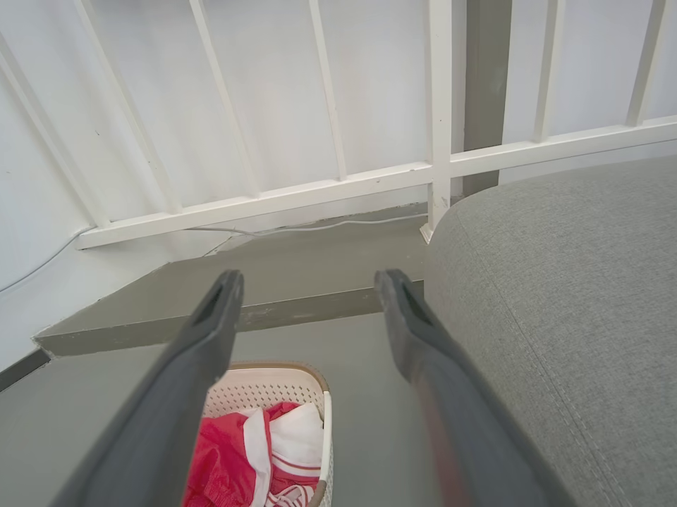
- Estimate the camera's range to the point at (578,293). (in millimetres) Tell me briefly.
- The distance between the lens and the point at (578,293) is 295 mm.
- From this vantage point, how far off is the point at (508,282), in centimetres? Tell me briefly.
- From where the picture was taken, the point at (508,282) is about 34.1 cm away.
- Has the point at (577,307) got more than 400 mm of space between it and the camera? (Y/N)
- N
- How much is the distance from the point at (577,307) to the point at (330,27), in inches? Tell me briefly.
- The estimated distance from the point at (330,27) to the point at (577,307) is 27.8 in.
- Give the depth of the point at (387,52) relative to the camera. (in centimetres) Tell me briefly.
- The camera sees the point at (387,52) at a depth of 76.4 cm.
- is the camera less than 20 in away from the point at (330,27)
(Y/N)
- N
